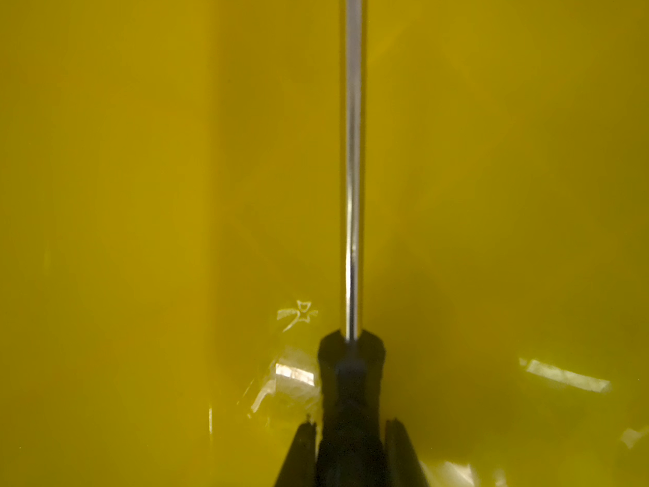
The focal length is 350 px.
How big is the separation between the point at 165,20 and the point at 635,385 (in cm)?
12.5

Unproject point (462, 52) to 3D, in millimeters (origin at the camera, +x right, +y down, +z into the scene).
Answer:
(29, -38, 70)

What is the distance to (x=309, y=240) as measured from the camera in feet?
0.289

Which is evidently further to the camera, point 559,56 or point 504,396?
point 504,396

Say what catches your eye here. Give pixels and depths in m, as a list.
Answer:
- screwdriver (351, 149): 0.071 m

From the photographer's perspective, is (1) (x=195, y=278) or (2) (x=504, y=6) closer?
(2) (x=504, y=6)

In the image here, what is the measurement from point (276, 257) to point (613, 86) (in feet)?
0.268

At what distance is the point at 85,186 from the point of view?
0.214 ft

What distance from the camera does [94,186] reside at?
0.066 meters

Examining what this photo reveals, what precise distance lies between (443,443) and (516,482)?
0.070ft

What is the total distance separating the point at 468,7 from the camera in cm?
6.9

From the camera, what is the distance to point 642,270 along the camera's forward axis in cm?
6.9

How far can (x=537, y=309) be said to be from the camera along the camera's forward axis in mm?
78

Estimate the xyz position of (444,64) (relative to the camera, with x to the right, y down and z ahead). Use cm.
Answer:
(2.6, -3.6, 7.2)

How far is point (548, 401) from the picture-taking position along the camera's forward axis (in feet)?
0.273

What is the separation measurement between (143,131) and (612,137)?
0.309 feet

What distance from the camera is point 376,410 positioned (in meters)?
0.082
